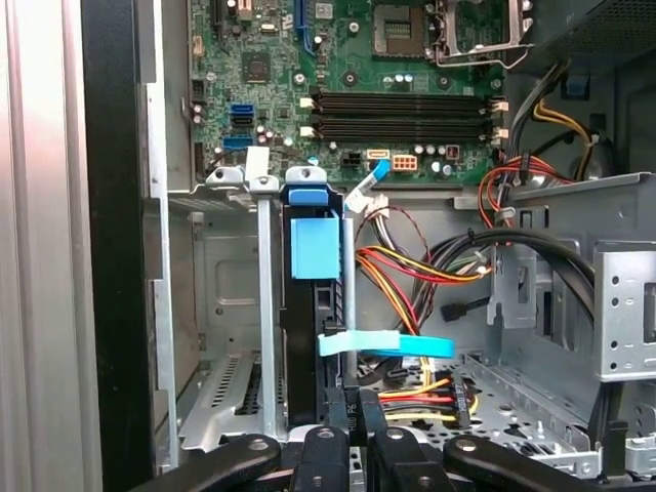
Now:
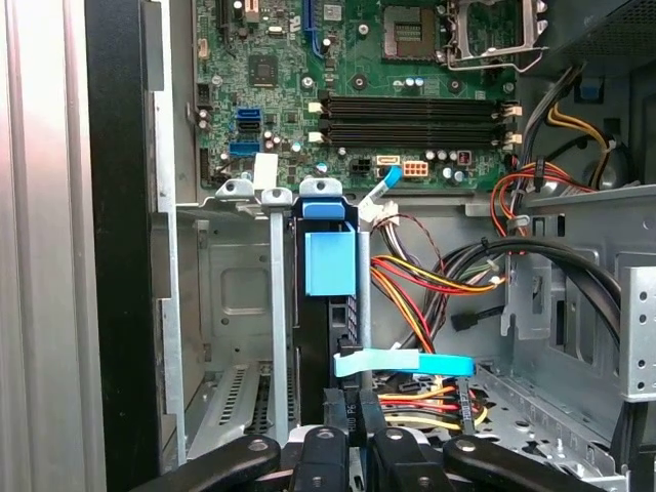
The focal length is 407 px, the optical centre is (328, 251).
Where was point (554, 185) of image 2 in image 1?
[541, 179]
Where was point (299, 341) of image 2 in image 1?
[286, 323]
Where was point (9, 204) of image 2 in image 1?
[9, 197]
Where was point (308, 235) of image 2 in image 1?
[293, 221]
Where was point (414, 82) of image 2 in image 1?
[404, 78]
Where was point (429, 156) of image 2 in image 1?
[418, 150]
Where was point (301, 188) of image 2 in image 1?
[288, 175]
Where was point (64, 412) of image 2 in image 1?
[62, 400]
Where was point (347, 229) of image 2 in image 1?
[332, 215]
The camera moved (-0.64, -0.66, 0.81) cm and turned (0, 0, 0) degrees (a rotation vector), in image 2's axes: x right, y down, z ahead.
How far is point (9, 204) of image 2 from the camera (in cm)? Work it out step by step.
Same point in image 1: (9, 197)
Lens distortion: small
Without the rotation = (9, 197) rotated by (0, 0, 0) degrees = (9, 197)
Shift in y = 197 - 204 = -7 px, too small to triangulate
Depth by eye ≈ 30.1 cm
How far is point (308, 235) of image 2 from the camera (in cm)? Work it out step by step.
Same point in image 1: (293, 221)
Lens distortion: small
Without the rotation = (293, 221) rotated by (0, 0, 0) degrees = (293, 221)
Shift in x = 293 - 308 = -15 px
Pixels from centre = 293 - 328 = -35 px
Depth = (focal length * move right - pixels from centre * move ahead) / shift = (407 * (-0.64) - (-35) * 0.81) / (-15) = (-260.48 - (-28.35)) / (-15) = -232.13 / (-15) = 15.5 cm
